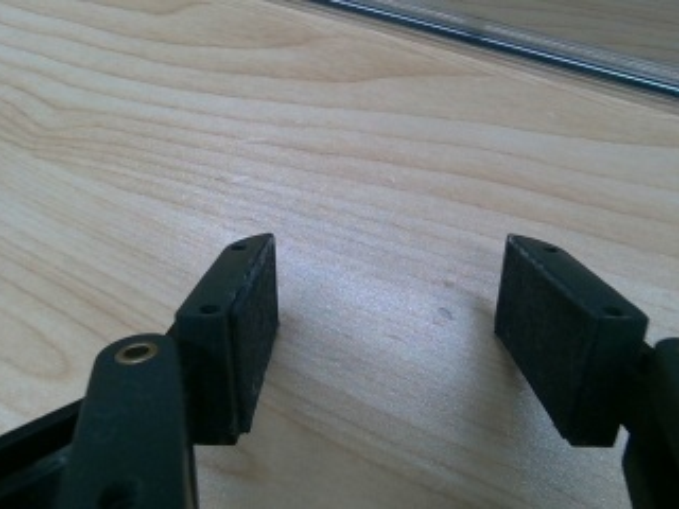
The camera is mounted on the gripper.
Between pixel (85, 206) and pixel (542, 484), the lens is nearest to pixel (542, 484).
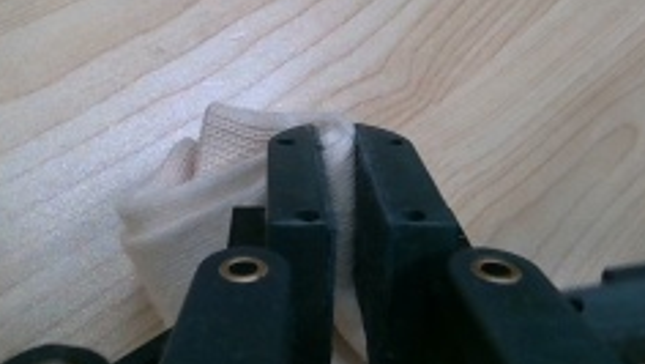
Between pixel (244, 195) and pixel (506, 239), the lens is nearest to pixel (244, 195).
